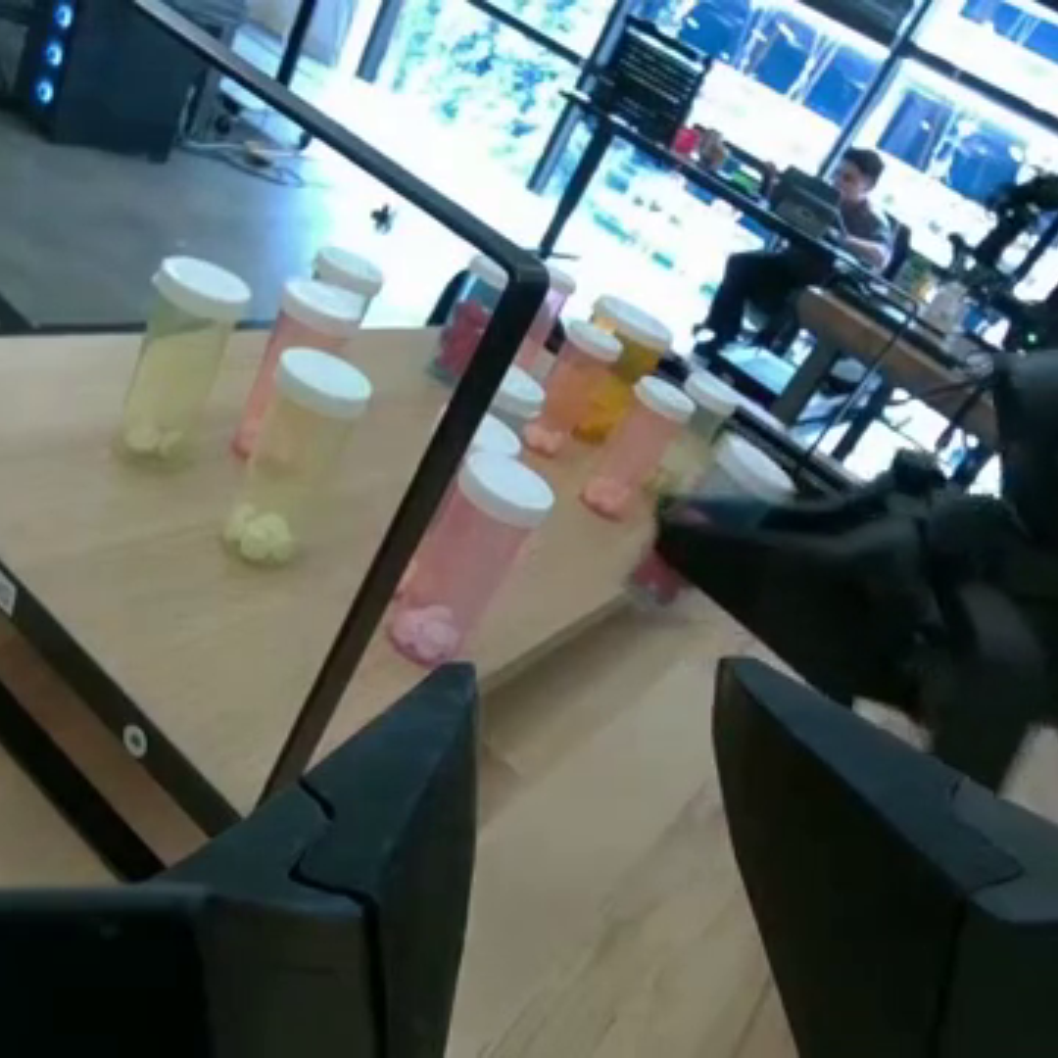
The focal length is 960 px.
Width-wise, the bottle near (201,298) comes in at 2 centimeters.
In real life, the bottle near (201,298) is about 7 centimeters long.
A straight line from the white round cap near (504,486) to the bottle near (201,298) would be 11 centimeters long.
